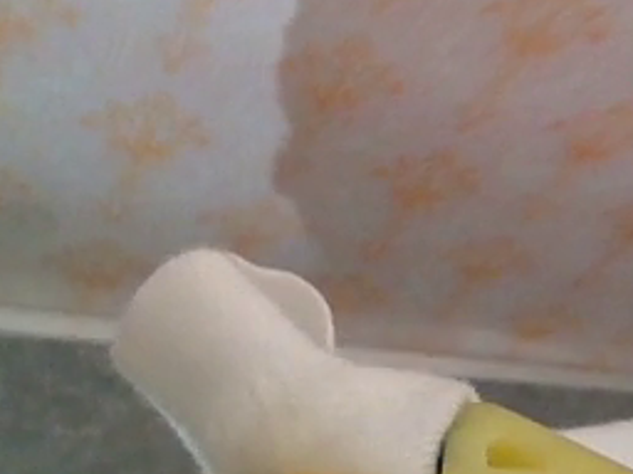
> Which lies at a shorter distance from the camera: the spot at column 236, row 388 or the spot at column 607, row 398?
the spot at column 236, row 388
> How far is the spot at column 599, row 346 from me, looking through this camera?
676 millimeters
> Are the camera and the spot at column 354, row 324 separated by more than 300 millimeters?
yep
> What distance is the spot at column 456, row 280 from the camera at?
585 millimeters
